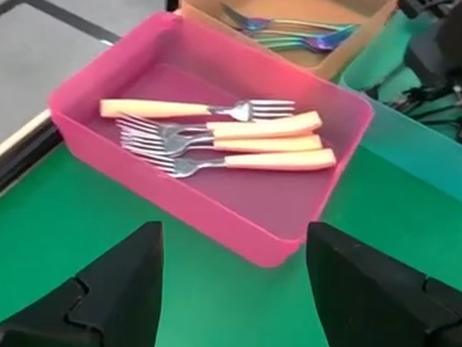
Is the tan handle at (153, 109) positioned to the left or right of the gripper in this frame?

left

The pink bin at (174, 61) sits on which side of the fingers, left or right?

left

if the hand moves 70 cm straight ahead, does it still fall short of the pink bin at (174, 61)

No.

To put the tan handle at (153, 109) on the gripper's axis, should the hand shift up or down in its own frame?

down

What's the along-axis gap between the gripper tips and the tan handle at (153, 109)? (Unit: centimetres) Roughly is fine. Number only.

36

